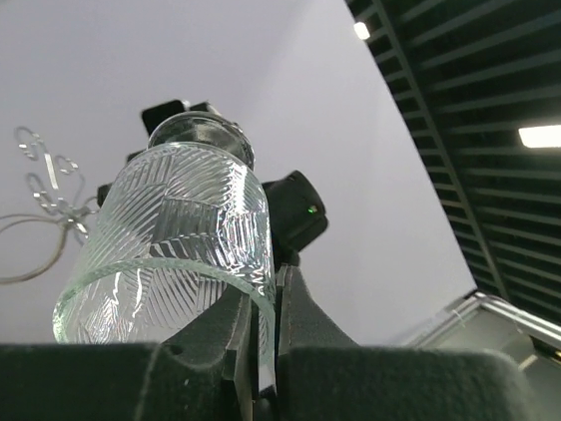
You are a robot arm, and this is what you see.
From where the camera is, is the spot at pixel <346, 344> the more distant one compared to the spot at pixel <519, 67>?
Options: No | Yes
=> No
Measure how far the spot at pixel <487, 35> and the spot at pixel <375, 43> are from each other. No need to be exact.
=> 3ft
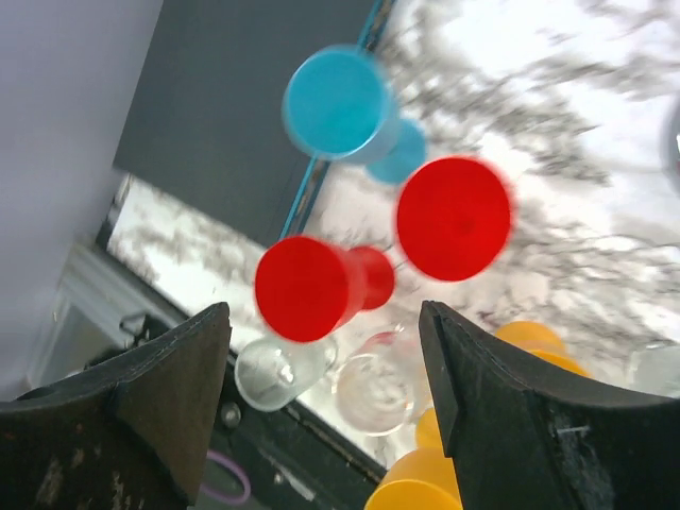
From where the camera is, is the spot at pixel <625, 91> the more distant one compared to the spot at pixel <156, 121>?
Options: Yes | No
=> No
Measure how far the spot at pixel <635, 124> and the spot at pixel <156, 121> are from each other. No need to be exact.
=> 2ft
